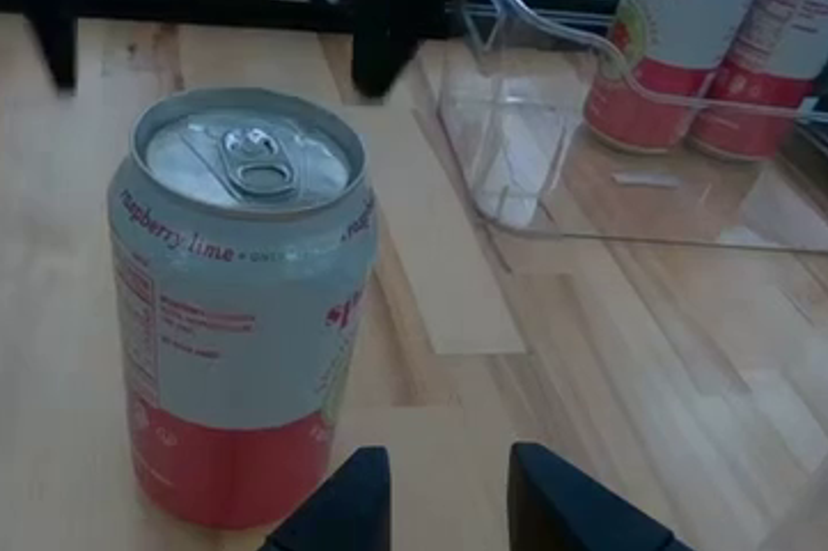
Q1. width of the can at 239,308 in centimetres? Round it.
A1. Approx. 6cm

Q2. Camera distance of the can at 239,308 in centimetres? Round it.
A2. Approx. 17cm

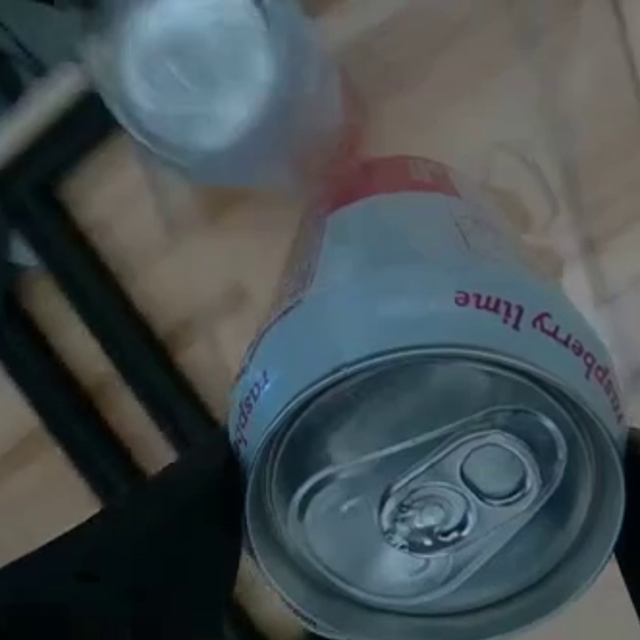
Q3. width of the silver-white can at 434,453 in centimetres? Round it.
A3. Approx. 6cm

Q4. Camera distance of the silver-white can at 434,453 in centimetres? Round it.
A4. Approx. 8cm

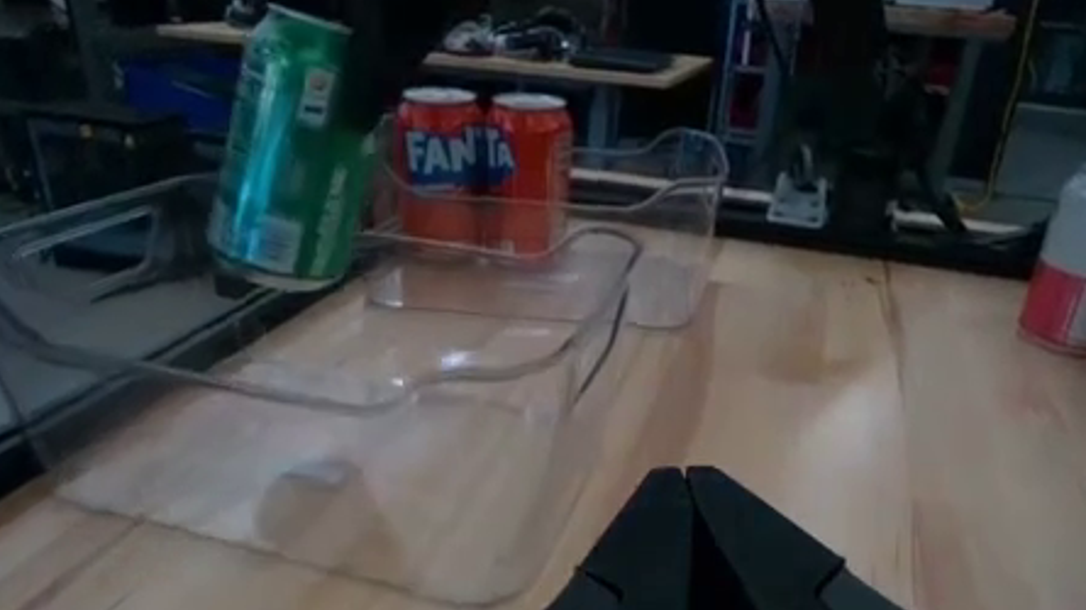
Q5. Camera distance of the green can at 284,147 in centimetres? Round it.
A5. Approx. 35cm

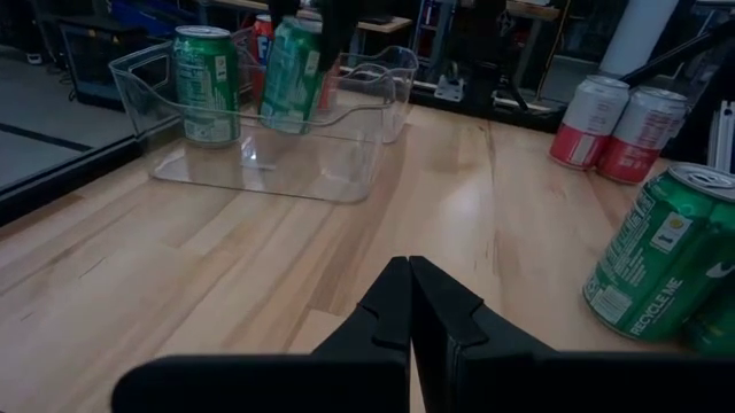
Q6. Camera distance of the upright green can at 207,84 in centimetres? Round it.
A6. Approx. 39cm

